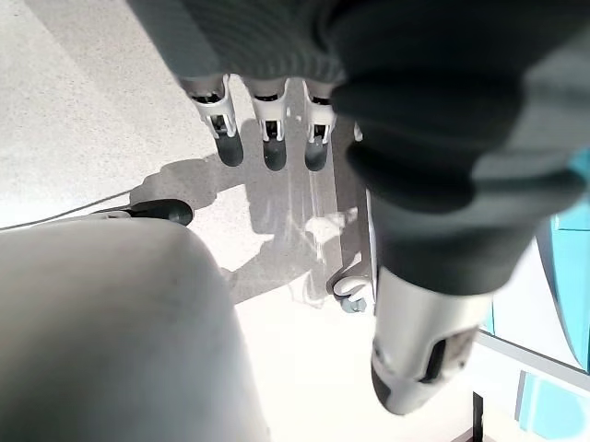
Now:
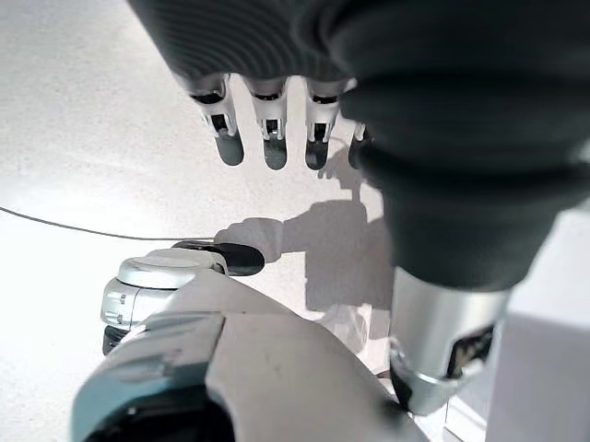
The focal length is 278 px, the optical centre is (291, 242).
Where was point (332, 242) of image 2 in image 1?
[256, 170]
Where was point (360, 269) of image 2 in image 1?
[293, 189]
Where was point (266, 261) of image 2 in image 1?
[195, 209]
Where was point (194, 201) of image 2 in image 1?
[84, 169]
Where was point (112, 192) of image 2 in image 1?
out of view
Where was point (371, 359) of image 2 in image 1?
[328, 267]
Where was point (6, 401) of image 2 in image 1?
out of view
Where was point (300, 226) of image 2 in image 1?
[217, 164]
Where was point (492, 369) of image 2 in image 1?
hidden
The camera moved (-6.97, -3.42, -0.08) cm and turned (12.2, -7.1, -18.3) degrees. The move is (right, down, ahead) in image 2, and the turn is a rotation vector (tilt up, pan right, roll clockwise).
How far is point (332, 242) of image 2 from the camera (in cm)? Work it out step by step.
Same point in image 1: (256, 170)
Lens distortion: small
Without the rotation = (256, 170) rotated by (-12.2, 7.1, 18.3) degrees = (305, 228)
Shift in x = 305 − 332 = -27 px
Pixels from centre = 305 − 291 = 14 px
Depth = (focal length × move right − pixels from centre × move ahead) ÷ shift = (278 × (-6.97) − 14 × (-0.08)) ÷ (-27) = (-1937.66 − (-1.12)) ÷ (-27) = -1936.54 ÷ (-27) = 71.7 cm
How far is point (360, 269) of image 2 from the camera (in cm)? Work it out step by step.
Same point in image 1: (293, 189)
Lens distortion: small
Without the rotation = (293, 189) rotated by (-12.2, 7.1, 18.3) degrees = (334, 256)
Shift in x = 334 − 360 = -26 px
Pixels from centre = 334 − 291 = 43 px
Depth = (focal length × move right − pixels from centre × move ahead) ÷ shift = (278 × (-6.97) − 43 × (-0.08)) ÷ (-26) = (-1937.66 − (-3.44)) ÷ (-26) = -1934.22 ÷ (-26) = 74.4 cm
